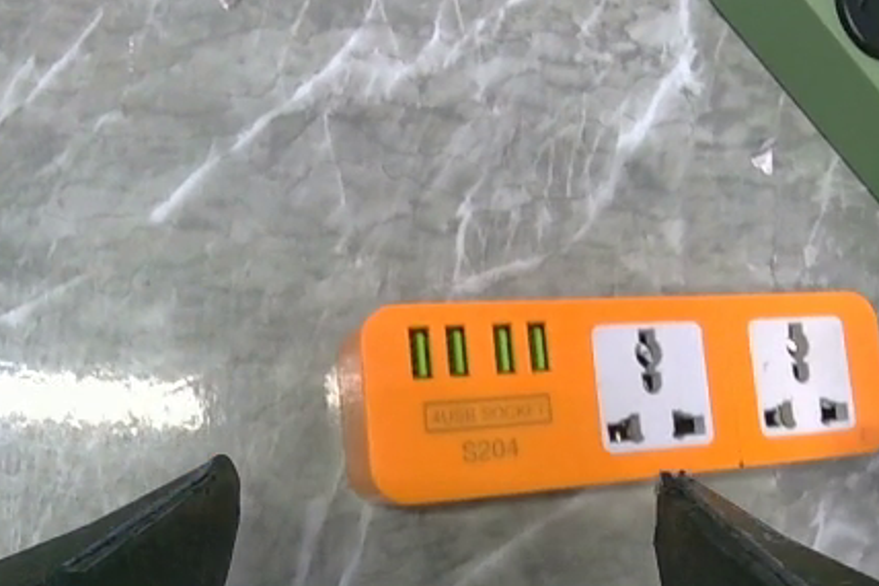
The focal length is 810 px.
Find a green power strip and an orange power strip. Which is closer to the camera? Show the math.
Green power strip: at (873, 58), depth: about 25.8 cm
Orange power strip: at (471, 397), depth: about 19.9 cm
Depths: 19.9 < 25.8
Closer to the camera: orange power strip
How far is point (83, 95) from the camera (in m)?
0.21
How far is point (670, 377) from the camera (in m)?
0.22
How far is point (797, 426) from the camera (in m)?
0.23
